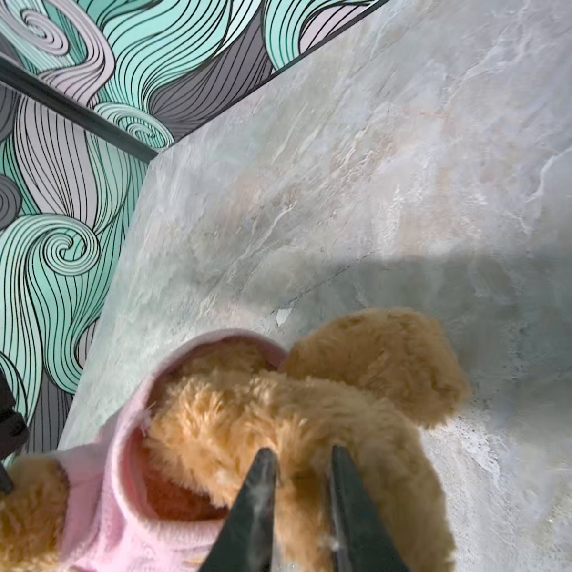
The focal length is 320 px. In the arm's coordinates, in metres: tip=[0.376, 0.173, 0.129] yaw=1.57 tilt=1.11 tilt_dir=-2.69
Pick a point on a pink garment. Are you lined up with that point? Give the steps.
Pink garment: pixel (117, 537)
Going straight down, the gripper lands at: (296, 465)
Offset right in the image ≈ -0.114 m
Offset up in the image ≈ -0.030 m
Image right, in the arm's axes = (cos(yaw), sin(yaw)) = (cos(1.57), sin(1.57)) = (0.001, 1.000)
Image up, in the arm's axes = (-sin(yaw), cos(yaw)) = (-1.000, 0.001)
Move = offset right × image right + offset up × image up = -0.114 × (0.001, 1.000) + (-0.030) × (-1.000, 0.001) = (0.030, -0.114) m
Goal = tip + move = (0.376, 0.173) + (0.030, -0.114) = (0.406, 0.059) m
Distance to move = √(0.030² + (-0.114)²) = 0.118 m
Lined up (within 0.02 m)? 0.118 ≥ 0.02, so no
